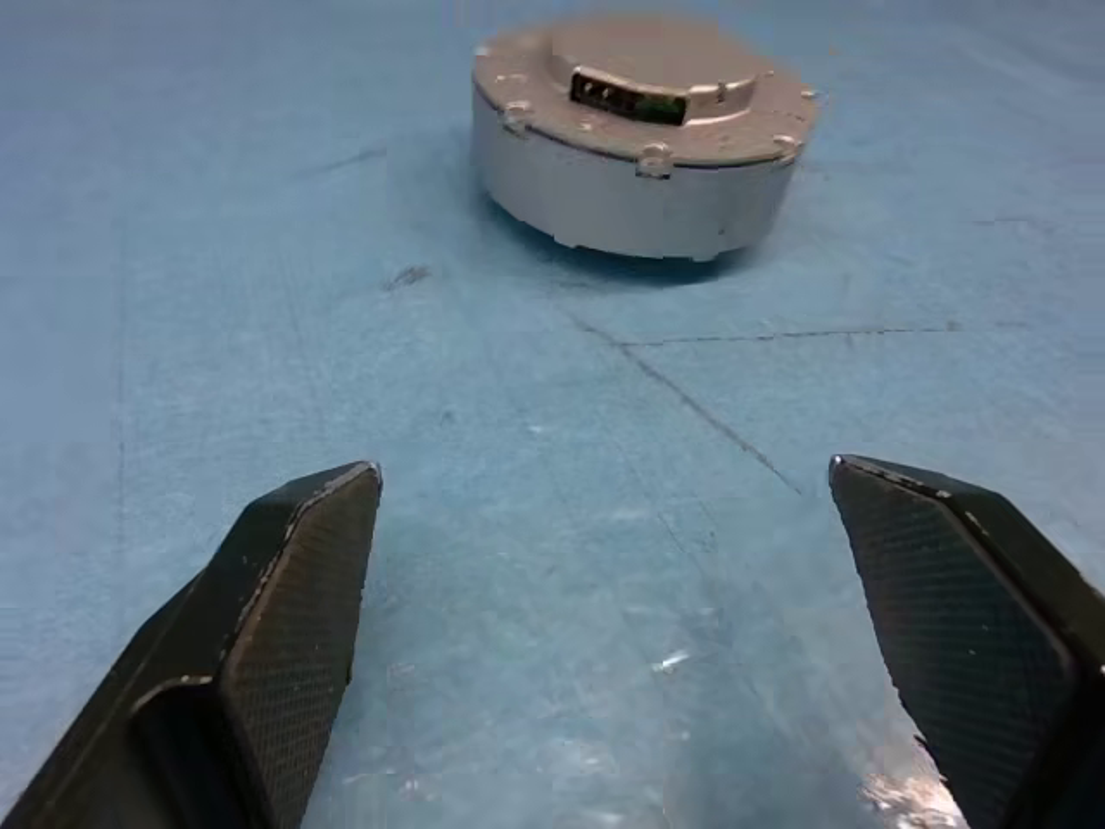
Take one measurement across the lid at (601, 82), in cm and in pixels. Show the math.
True span ~ 8.5 cm
Endpoints: (476, 69), (814, 105)
Apparent span = sqrt((814 - 476)**2 + (105 - 69)**2) = 340 px
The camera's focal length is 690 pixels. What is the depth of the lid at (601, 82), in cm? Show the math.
Depth = focal length * true span / apparent span = 690 * 8.5 / 340 = 17.2 cm
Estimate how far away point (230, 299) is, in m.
0.158
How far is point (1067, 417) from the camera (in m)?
0.156
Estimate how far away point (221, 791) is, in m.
0.062
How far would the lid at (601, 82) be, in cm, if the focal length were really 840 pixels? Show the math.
Depth = focal length * true span / apparent span = 840 * 8.5 / 340 = 21.0 cm
